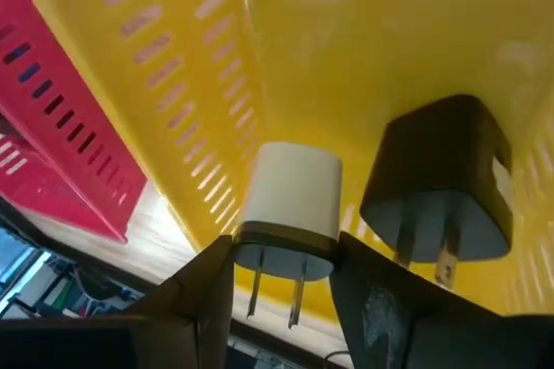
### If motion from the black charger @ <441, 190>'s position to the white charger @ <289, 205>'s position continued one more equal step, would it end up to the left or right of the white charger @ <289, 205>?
left

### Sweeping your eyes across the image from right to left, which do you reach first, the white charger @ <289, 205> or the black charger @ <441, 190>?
the black charger

